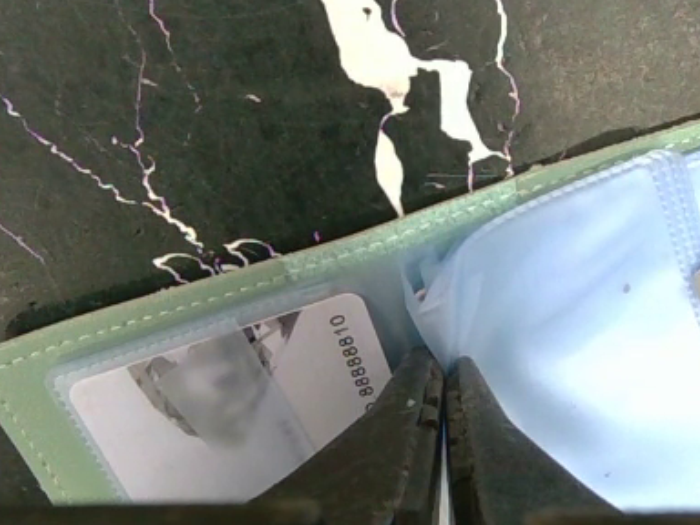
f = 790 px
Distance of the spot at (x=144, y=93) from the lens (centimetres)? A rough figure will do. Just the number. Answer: 13
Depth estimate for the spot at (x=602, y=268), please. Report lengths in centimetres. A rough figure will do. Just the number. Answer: 14
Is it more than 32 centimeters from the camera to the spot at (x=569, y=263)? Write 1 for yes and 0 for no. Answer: 0
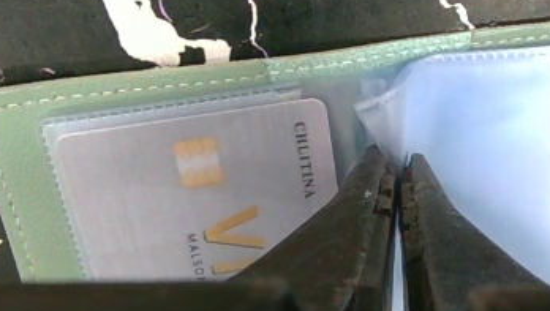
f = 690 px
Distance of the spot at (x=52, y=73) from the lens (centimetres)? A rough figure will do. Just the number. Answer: 15
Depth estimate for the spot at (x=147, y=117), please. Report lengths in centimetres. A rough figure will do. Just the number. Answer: 15
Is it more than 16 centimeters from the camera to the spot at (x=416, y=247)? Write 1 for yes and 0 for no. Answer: 0
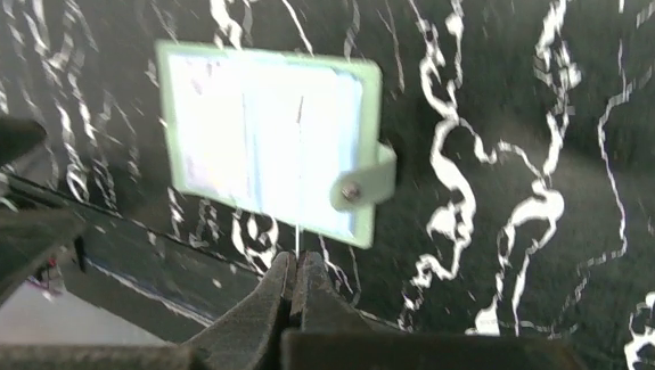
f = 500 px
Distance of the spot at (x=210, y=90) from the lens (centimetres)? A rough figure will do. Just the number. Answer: 31
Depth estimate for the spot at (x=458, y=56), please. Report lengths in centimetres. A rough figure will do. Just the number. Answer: 23
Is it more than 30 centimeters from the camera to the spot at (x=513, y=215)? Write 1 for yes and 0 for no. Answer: 0
